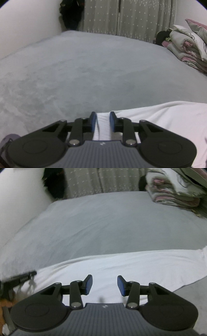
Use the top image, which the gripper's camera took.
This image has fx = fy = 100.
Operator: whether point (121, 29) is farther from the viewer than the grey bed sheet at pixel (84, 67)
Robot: yes
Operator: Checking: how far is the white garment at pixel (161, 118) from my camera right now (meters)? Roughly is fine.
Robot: 0.16 meters
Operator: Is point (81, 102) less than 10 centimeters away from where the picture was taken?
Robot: no
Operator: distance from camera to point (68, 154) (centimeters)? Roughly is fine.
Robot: 5 centimeters
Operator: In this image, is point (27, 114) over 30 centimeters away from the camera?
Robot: no
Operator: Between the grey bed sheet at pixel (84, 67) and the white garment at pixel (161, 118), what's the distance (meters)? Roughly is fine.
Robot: 0.27 meters
